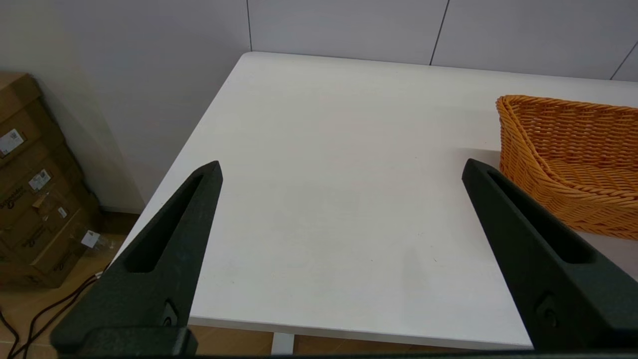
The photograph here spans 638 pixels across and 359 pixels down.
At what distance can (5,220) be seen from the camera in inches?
30.80

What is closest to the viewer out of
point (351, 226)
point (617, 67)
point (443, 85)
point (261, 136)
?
point (351, 226)

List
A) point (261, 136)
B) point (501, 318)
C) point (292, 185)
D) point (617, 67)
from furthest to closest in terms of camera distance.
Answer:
point (617, 67) → point (261, 136) → point (292, 185) → point (501, 318)

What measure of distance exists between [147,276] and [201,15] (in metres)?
0.712

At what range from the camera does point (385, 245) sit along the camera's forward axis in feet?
1.139

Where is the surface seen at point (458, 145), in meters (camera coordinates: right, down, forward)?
(0.207, -0.059, 0.494)

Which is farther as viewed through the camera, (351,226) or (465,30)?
(465,30)

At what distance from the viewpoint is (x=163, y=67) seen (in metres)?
0.723

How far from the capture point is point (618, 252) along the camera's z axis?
14.09 inches

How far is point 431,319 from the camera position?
291 mm

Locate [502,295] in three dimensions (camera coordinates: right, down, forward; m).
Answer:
(0.175, 0.109, 0.313)

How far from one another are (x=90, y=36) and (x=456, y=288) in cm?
84.4

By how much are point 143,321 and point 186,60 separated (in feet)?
2.507

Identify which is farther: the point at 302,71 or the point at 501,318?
the point at 302,71

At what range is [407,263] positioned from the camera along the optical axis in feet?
1.089

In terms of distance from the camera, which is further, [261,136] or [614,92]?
[614,92]

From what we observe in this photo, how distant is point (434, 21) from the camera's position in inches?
25.41

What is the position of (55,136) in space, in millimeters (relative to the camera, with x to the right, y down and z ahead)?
(-734, -128, 869)

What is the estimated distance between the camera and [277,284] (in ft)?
1.001

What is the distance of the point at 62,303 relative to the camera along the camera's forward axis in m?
0.949

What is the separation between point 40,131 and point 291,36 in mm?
703

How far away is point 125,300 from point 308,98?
528 millimetres

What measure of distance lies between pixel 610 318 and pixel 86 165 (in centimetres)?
119.0
